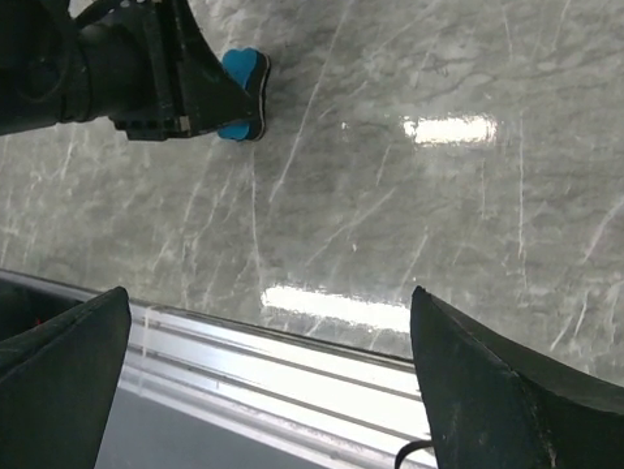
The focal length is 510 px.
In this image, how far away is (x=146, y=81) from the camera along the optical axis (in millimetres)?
323

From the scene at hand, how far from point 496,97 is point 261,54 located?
0.183 meters

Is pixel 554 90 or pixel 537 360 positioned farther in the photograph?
pixel 554 90

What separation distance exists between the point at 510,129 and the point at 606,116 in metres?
0.051

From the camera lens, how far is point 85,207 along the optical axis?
54.7 cm

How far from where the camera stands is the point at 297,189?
404mm

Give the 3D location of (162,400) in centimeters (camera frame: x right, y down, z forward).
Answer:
(-14.4, 16.0, 48.3)

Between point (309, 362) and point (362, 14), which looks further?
point (309, 362)

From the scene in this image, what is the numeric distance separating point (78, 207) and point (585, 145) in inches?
19.14

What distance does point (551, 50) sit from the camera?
1.020 feet

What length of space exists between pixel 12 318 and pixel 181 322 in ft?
0.764

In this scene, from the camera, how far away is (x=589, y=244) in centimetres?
30.1

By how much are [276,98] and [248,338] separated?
0.200m

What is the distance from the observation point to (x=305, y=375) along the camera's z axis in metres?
0.400

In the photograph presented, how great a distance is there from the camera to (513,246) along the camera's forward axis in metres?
0.323

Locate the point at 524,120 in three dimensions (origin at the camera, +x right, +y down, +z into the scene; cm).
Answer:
(12.9, -7.0, 31.9)

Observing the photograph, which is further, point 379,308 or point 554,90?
point 379,308

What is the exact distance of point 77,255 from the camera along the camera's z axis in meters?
0.555

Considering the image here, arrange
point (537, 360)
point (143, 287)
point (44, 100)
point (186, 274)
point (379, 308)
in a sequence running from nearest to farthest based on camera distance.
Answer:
point (537, 360) < point (44, 100) < point (379, 308) < point (186, 274) < point (143, 287)

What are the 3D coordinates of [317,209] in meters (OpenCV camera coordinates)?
(0.004, -0.019, 0.395)

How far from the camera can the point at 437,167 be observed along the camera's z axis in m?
0.347

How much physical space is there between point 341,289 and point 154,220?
211mm

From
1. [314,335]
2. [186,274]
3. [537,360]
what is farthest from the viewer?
[186,274]
